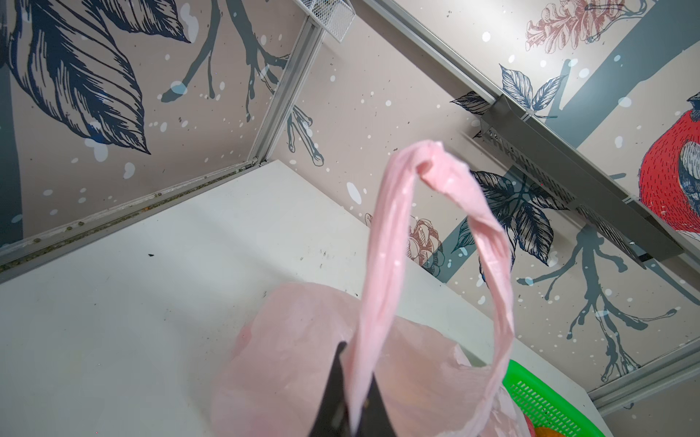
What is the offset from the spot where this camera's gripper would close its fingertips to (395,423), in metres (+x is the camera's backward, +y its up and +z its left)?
(-0.109, -0.113, -0.039)

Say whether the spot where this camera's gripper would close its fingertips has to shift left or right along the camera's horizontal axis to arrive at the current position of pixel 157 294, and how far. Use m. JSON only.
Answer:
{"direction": "left", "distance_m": 0.215}

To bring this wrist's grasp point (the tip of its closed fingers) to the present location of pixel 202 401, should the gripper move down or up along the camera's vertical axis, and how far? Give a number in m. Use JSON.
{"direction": "down", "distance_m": 0.117}

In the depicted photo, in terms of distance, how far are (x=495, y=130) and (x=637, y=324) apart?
2.292 feet

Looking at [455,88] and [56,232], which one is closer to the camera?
[56,232]

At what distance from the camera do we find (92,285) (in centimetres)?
24.9

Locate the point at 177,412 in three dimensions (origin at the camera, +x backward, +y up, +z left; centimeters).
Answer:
(-21.9, -16.6, 15.2)

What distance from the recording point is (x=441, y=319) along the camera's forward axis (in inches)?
22.54

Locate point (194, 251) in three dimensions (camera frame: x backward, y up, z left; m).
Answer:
(-0.341, -0.049, 0.214)

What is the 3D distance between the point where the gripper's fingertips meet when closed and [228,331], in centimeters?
25.6

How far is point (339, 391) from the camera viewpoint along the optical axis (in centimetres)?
7.0

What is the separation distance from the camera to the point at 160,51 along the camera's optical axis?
30.0 centimetres

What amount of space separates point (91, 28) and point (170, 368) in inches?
12.25

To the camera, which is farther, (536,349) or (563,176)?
(536,349)

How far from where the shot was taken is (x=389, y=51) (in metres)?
0.557

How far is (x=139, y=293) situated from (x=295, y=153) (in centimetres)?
48.6

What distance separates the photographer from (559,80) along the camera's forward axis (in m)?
0.521

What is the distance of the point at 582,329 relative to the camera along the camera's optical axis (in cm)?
69.9

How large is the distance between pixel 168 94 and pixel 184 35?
77 mm

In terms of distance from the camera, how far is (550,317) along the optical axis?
2.320ft

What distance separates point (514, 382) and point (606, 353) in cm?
56.4

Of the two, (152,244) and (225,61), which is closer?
(152,244)

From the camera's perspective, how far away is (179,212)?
37.1 centimetres

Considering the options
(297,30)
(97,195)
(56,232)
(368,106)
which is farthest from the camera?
(368,106)

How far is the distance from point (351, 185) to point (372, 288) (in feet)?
2.016

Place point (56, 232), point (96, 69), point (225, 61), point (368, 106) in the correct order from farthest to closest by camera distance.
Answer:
1. point (368, 106)
2. point (225, 61)
3. point (56, 232)
4. point (96, 69)

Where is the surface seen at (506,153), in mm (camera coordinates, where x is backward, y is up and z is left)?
(-459, 105, -295)
